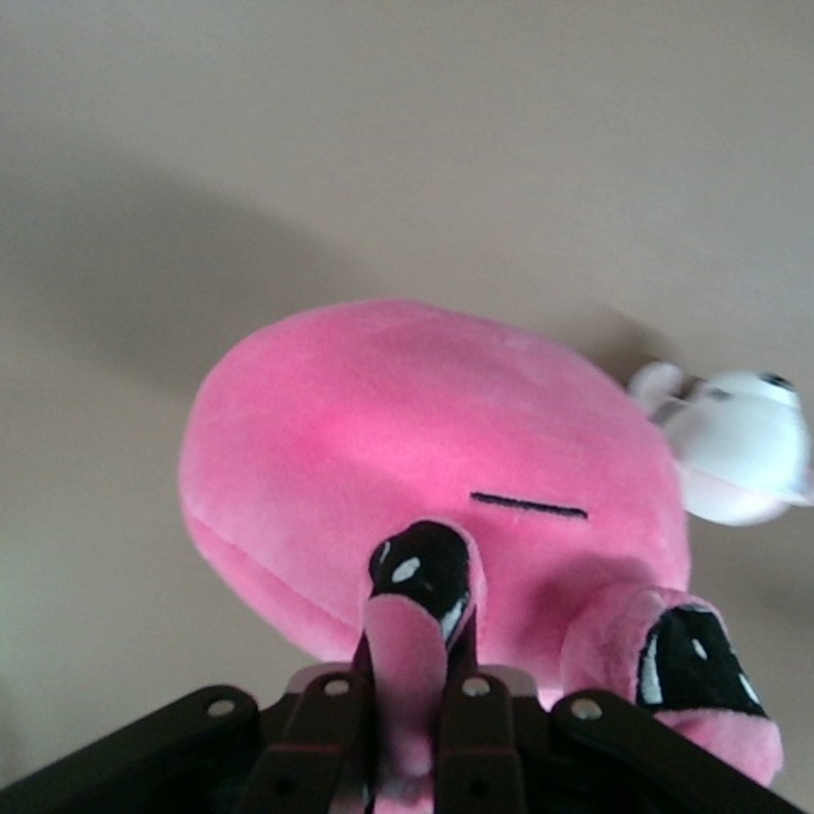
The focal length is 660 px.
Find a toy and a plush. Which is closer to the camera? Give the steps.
Toy: pixel (738, 433), depth: about 43.3 cm
Plush: pixel (402, 467), depth: about 18.0 cm
Depths: 18.0 < 43.3
Closer: plush
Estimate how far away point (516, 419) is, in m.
0.188
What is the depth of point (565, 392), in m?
0.204
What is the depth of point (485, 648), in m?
0.167
